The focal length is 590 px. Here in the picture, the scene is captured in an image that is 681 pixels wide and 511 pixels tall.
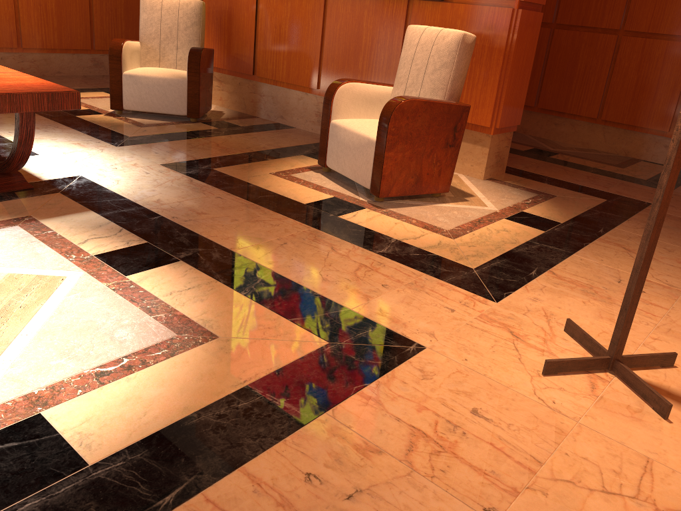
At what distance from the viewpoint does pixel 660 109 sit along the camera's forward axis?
5.21 meters

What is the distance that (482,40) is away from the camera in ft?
12.7

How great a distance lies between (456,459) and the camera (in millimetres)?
1451

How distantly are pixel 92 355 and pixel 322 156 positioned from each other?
2.36 metres

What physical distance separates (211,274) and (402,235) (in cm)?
102

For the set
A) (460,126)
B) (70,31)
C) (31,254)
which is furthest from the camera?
(70,31)

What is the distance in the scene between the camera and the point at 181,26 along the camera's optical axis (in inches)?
199

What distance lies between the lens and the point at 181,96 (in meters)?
4.84

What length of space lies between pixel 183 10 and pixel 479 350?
4248 millimetres

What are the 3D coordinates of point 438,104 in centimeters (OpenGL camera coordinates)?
(55, 71, -328)

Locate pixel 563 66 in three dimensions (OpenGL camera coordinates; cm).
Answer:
(215, 159, -567)

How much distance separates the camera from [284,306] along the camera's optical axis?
2095 millimetres

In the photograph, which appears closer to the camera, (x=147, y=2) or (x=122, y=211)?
(x=122, y=211)

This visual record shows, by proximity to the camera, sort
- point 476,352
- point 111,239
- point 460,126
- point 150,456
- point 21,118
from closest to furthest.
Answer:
point 150,456 < point 476,352 < point 111,239 < point 21,118 < point 460,126

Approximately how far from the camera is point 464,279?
247cm

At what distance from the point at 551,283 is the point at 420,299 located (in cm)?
66

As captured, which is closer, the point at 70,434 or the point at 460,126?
the point at 70,434

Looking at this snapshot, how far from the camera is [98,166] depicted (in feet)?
11.4

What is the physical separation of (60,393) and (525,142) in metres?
5.01

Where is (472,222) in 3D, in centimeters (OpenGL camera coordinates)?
(72, 5, -320)

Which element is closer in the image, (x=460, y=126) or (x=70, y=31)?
(x=460, y=126)

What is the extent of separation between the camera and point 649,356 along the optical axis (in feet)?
6.34

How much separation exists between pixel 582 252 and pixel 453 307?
1071 millimetres
